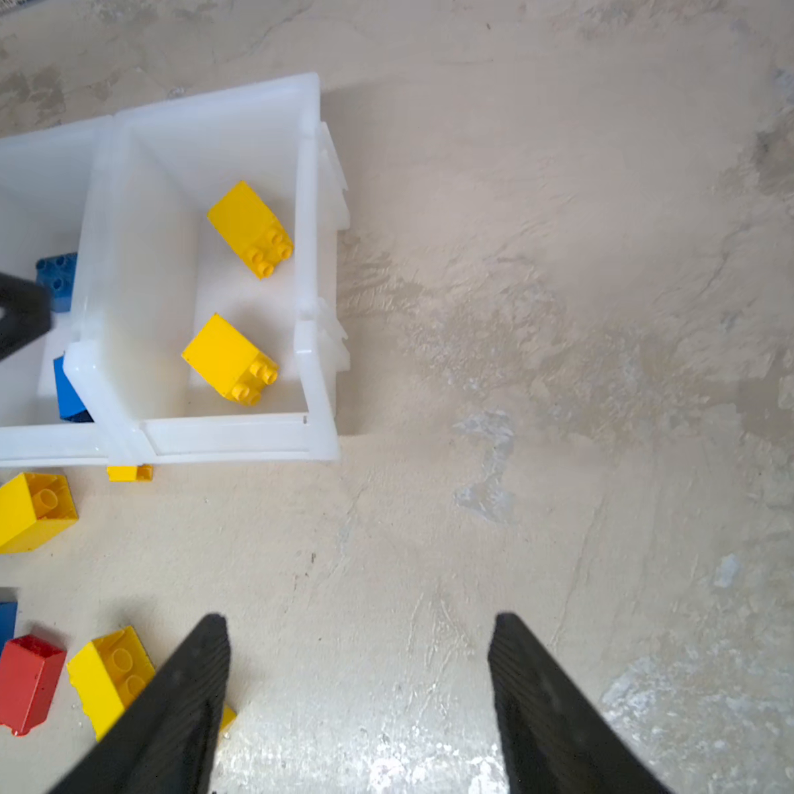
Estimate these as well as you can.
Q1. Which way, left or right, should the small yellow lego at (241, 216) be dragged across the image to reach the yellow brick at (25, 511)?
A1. Left

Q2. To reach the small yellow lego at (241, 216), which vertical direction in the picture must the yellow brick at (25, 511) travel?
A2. Up

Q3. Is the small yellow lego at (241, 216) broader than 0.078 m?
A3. No

